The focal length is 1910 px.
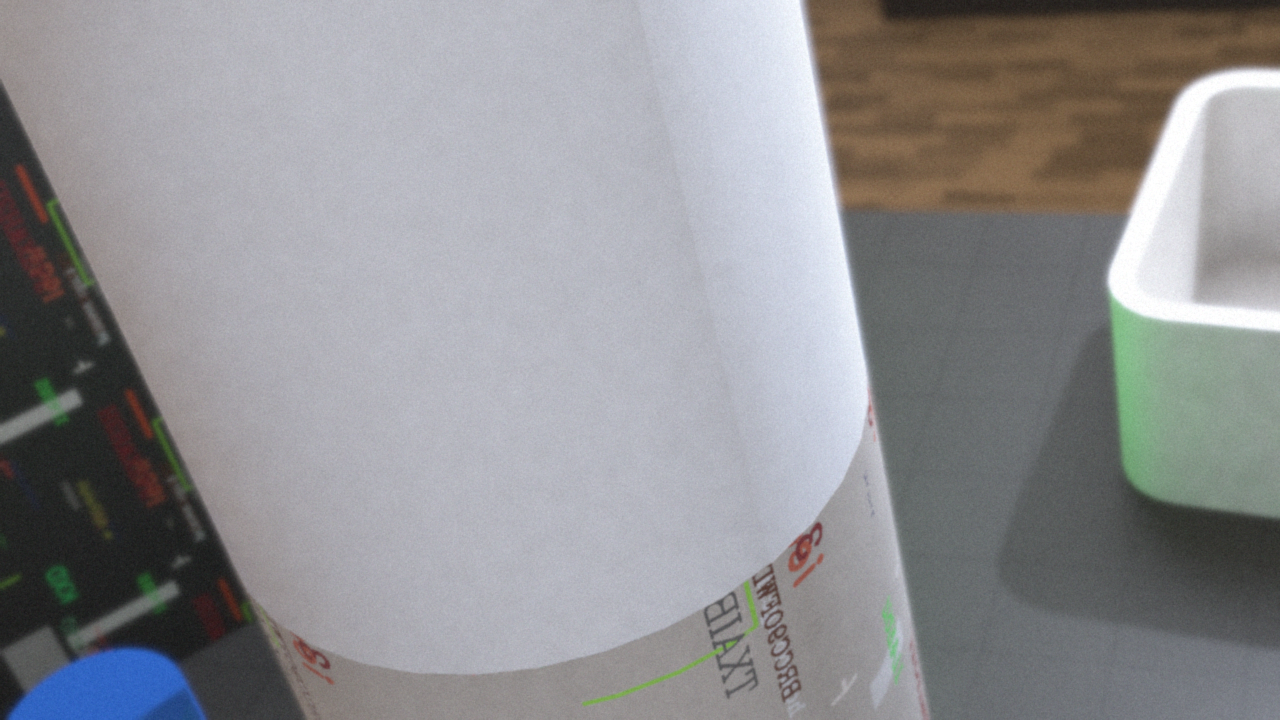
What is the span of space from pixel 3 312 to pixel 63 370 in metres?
0.020

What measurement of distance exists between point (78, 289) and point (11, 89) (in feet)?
0.714

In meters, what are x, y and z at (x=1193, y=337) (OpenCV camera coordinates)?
(0.117, -0.005, 0.403)

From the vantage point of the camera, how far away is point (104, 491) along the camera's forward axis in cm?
43.2

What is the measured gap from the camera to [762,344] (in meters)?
0.212

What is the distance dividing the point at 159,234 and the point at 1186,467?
29.3 cm

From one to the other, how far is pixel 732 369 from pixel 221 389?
0.181 feet

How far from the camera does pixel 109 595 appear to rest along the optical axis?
44.5 centimetres

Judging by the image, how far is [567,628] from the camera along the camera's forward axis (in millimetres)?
218

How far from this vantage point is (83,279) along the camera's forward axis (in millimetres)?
405

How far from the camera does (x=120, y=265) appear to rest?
0.659 feet

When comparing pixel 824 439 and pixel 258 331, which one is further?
pixel 824 439

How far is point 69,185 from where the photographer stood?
197 millimetres

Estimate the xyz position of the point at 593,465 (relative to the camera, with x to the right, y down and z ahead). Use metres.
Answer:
(-0.005, 0.011, 0.206)

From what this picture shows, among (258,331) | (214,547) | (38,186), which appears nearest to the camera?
(258,331)

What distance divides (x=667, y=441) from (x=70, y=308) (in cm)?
23.5

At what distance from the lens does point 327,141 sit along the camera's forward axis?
0.583ft

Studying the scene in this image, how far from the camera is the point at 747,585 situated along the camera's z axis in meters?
0.226

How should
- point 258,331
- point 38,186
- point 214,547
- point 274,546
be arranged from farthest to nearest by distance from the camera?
1. point 214,547
2. point 38,186
3. point 274,546
4. point 258,331

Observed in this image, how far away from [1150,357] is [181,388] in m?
0.258

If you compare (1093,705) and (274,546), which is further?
(1093,705)

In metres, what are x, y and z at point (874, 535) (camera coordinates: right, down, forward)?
(0.031, 0.023, 0.249)
